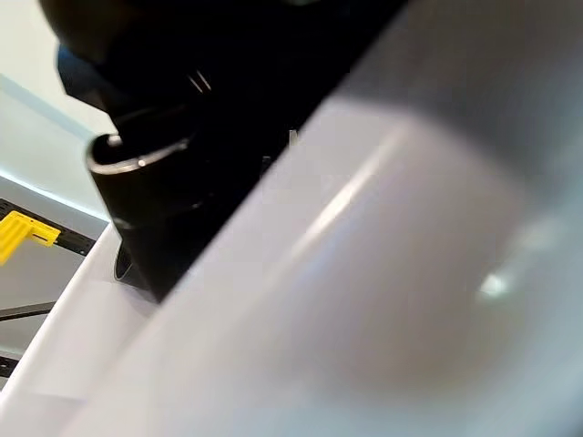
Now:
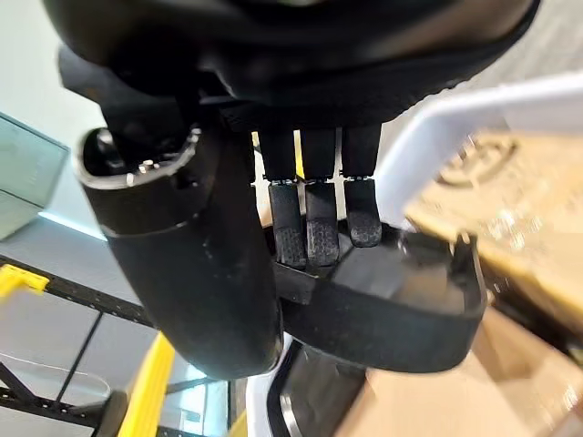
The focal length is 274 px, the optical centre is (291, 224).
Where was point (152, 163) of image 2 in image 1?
moved
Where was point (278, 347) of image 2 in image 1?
moved
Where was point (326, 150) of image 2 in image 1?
moved
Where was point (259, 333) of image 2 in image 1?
on the gripper
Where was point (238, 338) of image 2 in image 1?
on the gripper
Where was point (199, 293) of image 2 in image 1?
on the gripper
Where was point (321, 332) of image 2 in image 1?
moved
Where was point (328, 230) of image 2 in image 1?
moved
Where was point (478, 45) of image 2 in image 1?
on the gripper
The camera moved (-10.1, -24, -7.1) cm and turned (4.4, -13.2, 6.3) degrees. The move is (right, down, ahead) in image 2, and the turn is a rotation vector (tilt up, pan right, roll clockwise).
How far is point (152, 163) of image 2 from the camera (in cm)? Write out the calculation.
Match in image 1: it moved, so can't triangulate
Depth ≈ 5.3 cm
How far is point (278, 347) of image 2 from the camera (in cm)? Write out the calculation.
Match in image 1: it moved, so can't triangulate
Depth ≈ 8.6 cm
